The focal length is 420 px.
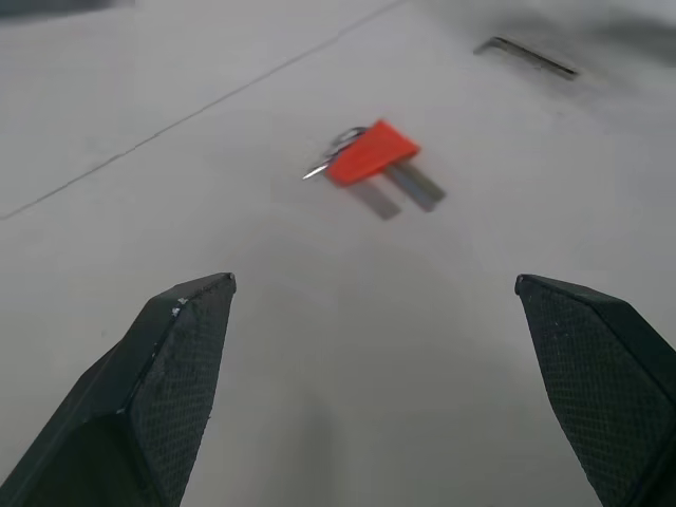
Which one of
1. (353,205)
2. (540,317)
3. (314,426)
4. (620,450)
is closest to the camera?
(620,450)

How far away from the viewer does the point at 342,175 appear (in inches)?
8.51

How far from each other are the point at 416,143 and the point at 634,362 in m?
0.19

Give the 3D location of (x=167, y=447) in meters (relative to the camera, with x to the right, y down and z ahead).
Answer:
(-0.026, 0.030, 0.064)

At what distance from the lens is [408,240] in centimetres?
20.1

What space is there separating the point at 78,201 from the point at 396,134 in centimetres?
16.6

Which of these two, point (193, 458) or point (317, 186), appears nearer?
point (193, 458)

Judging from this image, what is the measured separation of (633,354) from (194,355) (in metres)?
0.07

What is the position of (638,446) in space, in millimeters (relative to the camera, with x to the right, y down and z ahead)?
(45, 28, 62)

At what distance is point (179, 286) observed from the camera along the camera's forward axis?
0.275ft

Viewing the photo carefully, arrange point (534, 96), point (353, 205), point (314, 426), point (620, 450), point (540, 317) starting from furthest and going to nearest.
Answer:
point (534, 96) > point (353, 205) > point (314, 426) > point (540, 317) > point (620, 450)

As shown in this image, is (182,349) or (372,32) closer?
(182,349)

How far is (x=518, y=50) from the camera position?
29.8 cm

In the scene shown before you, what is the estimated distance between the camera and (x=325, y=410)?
0.13 metres

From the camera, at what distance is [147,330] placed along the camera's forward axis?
66mm

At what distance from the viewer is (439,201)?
0.22 m

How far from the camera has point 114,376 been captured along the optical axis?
5.9 cm

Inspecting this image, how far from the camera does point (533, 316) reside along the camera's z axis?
0.309 feet

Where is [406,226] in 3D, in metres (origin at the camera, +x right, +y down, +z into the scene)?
(0.034, -0.015, 0.206)

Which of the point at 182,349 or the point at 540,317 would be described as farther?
the point at 540,317

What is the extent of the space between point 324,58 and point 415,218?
0.458 feet

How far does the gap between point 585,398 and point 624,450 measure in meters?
0.01

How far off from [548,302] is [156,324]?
7.6 cm
